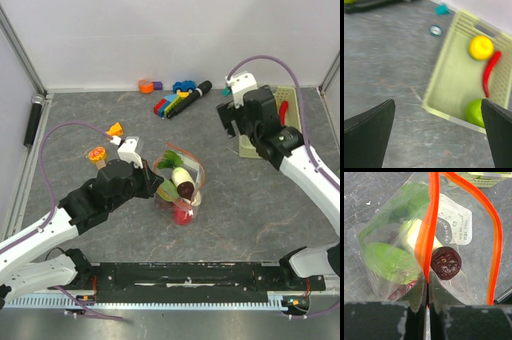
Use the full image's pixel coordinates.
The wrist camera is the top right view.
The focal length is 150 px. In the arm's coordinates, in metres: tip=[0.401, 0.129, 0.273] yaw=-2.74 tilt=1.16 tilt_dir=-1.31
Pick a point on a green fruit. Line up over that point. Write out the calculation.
Green fruit: at (474, 112)
Spot straight below the gripper: (406, 114)
Gap right in the image ≈ 0.161 m
Gap up in the image ≈ 0.006 m
Image right, in the arm's axes = (cos(yaw), sin(yaw)) = (cos(-2.74), sin(-2.74)) = (-0.920, -0.391)
Image up, in the arm's axes = (-sin(yaw), cos(yaw)) = (0.391, -0.920)
Move = gap right × image right + gap up × image up = 0.161 × (-0.920, -0.391) + 0.006 × (0.391, -0.920) = (-0.146, -0.068) m
Goal = tip + move = (0.401, 0.129) + (-0.146, -0.068) = (0.255, 0.061) m
Distance to move = √((-0.146)² + (-0.068)²) = 0.161 m
Lined up already (within 0.02 m)? 0.161 ≥ 0.02, so no
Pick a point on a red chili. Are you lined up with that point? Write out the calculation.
Red chili: at (489, 71)
Spot straight below the gripper: (406, 114)
Gap right in the image ≈ 0.244 m
Gap up in the image ≈ 0.134 m
Image right, in the arm's axes = (cos(yaw), sin(yaw)) = (cos(-2.74), sin(-2.74)) = (-0.920, -0.391)
Image up, in the arm's axes = (-sin(yaw), cos(yaw)) = (0.391, -0.920)
Move = gap right × image right + gap up × image up = 0.244 × (-0.920, -0.391) + 0.134 × (0.391, -0.920) = (-0.172, -0.219) m
Goal = tip + move = (0.401, 0.129) + (-0.172, -0.219) = (0.229, -0.090) m
Distance to move = √((-0.172)² + (-0.219)²) = 0.278 m
Lined up (within 0.02 m)? 0.278 ≥ 0.02, so no
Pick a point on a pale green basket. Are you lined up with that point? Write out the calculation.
Pale green basket: at (456, 80)
Spot straight below the gripper: (406, 114)
Gap right in the image ≈ 0.141 m
Gap up in the image ≈ 0.103 m
Image right, in the arm's axes = (cos(yaw), sin(yaw)) = (cos(-2.74), sin(-2.74)) = (-0.920, -0.391)
Image up, in the arm's axes = (-sin(yaw), cos(yaw)) = (0.391, -0.920)
Move = gap right × image right + gap up × image up = 0.141 × (-0.920, -0.391) + 0.103 × (0.391, -0.920) = (-0.089, -0.150) m
Goal = tip + move = (0.401, 0.129) + (-0.089, -0.150) = (0.312, -0.021) m
Distance to move = √((-0.089)² + (-0.150)²) = 0.174 m
Lined up (within 0.02 m)? 0.174 ≥ 0.02, so no
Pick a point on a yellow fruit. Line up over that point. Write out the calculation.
Yellow fruit: at (481, 48)
Spot straight below the gripper: (406, 114)
Gap right in the image ≈ 0.198 m
Gap up in the image ≈ 0.193 m
Image right, in the arm's axes = (cos(yaw), sin(yaw)) = (cos(-2.74), sin(-2.74)) = (-0.920, -0.391)
Image up, in the arm's axes = (-sin(yaw), cos(yaw)) = (0.391, -0.920)
Move = gap right × image right + gap up × image up = 0.198 × (-0.920, -0.391) + 0.193 × (0.391, -0.920) = (-0.107, -0.255) m
Goal = tip + move = (0.401, 0.129) + (-0.107, -0.255) = (0.294, -0.126) m
Distance to move = √((-0.107)² + (-0.255)²) = 0.277 m
Lined up already (within 0.02 m)? 0.277 ≥ 0.02, so no
